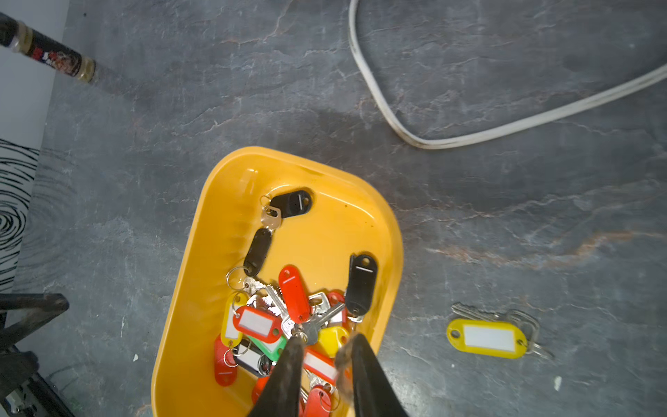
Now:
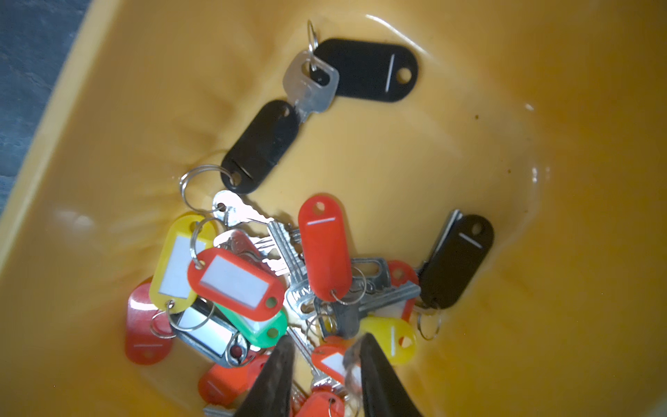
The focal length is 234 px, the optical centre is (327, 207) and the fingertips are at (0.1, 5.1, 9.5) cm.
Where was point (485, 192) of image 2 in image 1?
[363, 240]
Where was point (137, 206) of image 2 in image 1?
[209, 293]
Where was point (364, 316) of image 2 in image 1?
[319, 328]
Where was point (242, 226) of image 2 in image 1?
[257, 292]
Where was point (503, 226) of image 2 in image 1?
[380, 256]
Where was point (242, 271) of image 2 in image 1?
[258, 316]
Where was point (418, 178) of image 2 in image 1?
[329, 244]
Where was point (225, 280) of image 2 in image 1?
[252, 323]
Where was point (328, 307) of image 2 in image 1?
[301, 327]
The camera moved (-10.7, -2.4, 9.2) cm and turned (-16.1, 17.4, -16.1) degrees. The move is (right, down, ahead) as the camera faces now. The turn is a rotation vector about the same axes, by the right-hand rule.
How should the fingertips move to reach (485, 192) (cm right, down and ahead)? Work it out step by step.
Match in image 1: (363, 240)
Lens distortion: small
Without the rotation = (363, 240) rotated by (16.1, -17.4, 16.1) degrees = (291, 173)
Shift in x = 291 - 485 = -194 px
Pixels from centre = 291 - 327 = -36 px
Depth = (focal length · move right - pixels from centre · move ahead) / shift = (234 · (-10.7) - (-36) · 9.2) / (-194) = (-2503.8 - (-331.2)) / (-194) = -2172.6 / (-194) = 11.2 cm
Right of the camera = (x - centre x) · depth / focal length = (485 - 327) · 11.2 / 234 = 7.6 cm
Down from the camera = (y - centre y) · depth / focal length = (192 - 207) · 11.2 / 234 = -0.7 cm
Offset = (right, down, depth) - fingertips = (7.6, -0.7, 11.2) - (0.1, 5.1, 9.5) = (7.5, -5.8, 1.7) cm
Between the fingers? no
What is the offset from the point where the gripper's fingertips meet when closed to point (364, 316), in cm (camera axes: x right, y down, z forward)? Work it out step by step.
Match in image 1: (319, 328)
Lens distortion: small
Without the rotation = (319, 328) rotated by (16.1, -17.4, 16.1) degrees = (225, 243)
Shift in x = 225 - 364 = -139 px
Pixels from centre = 225 - 327 = -102 px
Depth = (focal length · move right - pixels from centre · move ahead) / shift = (234 · (-10.7) - (-102) · 9.2) / (-139) = (-2503.8 - (-938.4)) / (-139) = -1565.4 / (-139) = 11.3 cm
Right of the camera ≈ 1.8 cm
Down from the camera ≈ 4.9 cm
Offset = (right, down, depth) - fingertips = (1.8, 4.9, 11.3) - (0.1, 5.1, 9.5) = (1.7, -0.2, 1.8) cm
Between the fingers? no
